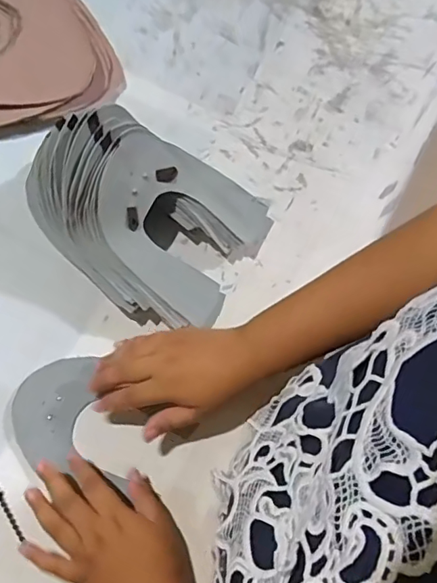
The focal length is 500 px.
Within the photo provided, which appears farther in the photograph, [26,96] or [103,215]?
[26,96]

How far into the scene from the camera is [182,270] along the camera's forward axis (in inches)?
18.89

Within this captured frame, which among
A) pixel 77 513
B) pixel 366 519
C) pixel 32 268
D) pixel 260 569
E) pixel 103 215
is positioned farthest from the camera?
pixel 32 268

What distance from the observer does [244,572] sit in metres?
0.243

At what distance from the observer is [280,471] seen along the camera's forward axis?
28.4 cm

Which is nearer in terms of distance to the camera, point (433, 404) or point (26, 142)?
point (433, 404)

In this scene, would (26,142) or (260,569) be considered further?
(26,142)

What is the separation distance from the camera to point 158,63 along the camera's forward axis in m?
0.627

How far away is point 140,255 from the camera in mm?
462

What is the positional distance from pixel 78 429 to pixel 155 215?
8.96 inches

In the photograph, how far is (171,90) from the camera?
0.609m

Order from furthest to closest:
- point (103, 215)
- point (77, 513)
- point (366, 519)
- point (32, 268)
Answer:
1. point (32, 268)
2. point (103, 215)
3. point (77, 513)
4. point (366, 519)

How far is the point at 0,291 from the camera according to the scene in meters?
0.489

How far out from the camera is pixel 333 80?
0.636 metres

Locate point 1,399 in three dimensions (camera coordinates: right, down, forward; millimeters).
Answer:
(-207, 103, 453)

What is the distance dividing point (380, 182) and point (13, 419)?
0.458 meters

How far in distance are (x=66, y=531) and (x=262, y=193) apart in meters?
0.392

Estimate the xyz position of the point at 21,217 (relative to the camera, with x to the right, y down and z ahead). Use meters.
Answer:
(-0.207, -0.076, 0.517)

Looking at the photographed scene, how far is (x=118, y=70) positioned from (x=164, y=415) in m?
0.417

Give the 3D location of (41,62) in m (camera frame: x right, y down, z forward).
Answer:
(-0.192, -0.244, 0.550)

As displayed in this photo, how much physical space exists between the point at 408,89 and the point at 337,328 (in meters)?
0.394

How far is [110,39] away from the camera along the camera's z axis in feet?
2.057

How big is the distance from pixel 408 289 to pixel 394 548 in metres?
0.215
